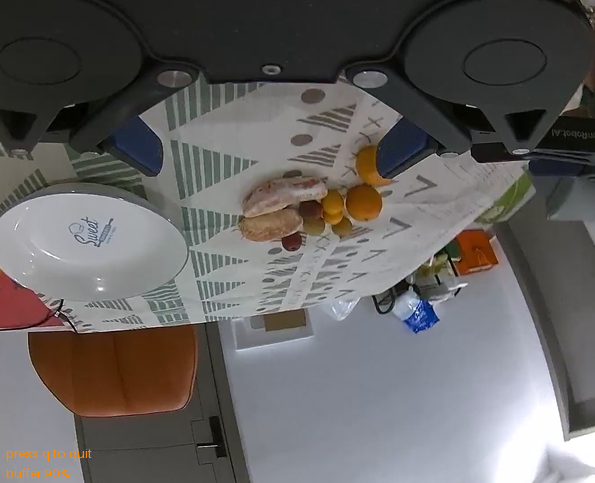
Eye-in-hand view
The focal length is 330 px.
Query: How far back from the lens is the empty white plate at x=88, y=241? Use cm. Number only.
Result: 30.4
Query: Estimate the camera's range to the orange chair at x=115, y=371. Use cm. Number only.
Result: 74.8
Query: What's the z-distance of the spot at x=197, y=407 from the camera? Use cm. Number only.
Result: 154.0
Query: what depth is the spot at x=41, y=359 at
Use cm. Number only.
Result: 63.0
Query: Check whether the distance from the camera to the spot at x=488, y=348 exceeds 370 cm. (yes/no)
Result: No.
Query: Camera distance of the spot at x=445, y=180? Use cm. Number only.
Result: 39.2
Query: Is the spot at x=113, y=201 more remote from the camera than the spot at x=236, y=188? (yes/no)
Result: No.
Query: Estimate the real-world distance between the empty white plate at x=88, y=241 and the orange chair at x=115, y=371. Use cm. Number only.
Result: 62.3
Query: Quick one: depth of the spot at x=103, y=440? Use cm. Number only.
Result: 129.1
